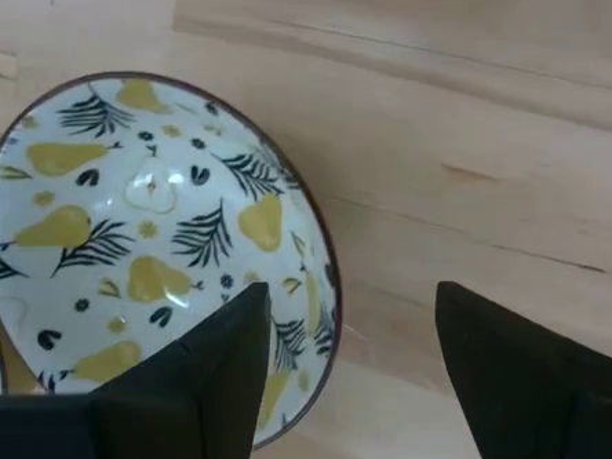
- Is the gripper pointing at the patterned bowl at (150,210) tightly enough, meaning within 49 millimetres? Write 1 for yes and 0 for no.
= 0
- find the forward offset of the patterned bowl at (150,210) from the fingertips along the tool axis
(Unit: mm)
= 69
